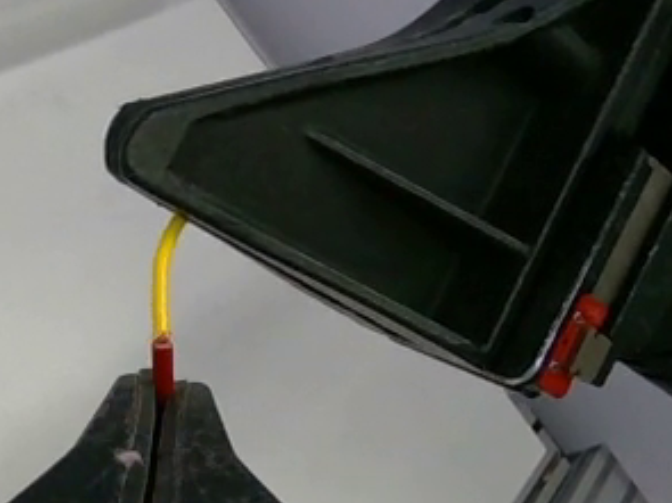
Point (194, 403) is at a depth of 0.12 meters.
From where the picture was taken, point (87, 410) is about 0.48 meters away.
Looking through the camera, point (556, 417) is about 0.77 meters away.
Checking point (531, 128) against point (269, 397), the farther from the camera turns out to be point (269, 397).
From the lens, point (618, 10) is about 0.19 meters away.
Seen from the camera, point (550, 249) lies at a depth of 0.18 meters.
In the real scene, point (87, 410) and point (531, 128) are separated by 0.36 meters, point to point.
